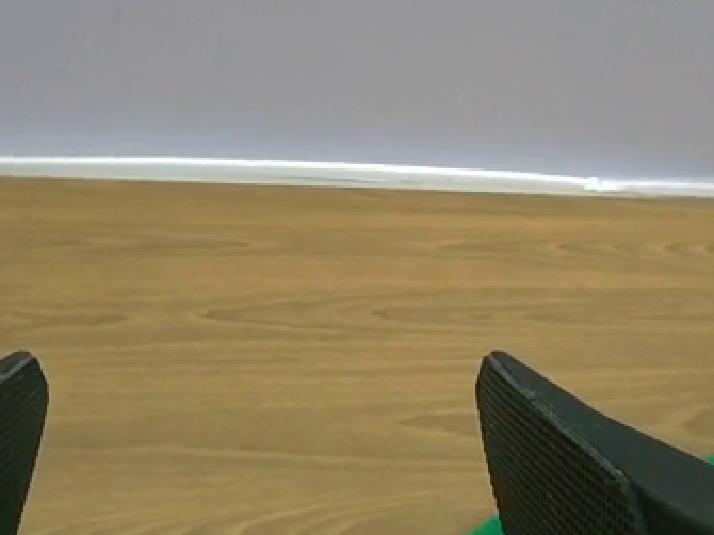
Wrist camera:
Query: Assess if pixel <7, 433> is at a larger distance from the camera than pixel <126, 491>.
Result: no
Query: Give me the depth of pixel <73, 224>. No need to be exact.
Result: about 62 cm
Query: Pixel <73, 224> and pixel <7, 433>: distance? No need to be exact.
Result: about 52 cm
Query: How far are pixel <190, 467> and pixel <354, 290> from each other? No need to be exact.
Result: about 19 cm
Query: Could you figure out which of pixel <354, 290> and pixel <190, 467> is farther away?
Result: pixel <354, 290>
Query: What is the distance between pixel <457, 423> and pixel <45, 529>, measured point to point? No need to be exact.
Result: about 26 cm
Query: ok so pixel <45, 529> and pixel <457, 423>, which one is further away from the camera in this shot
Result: pixel <457, 423>
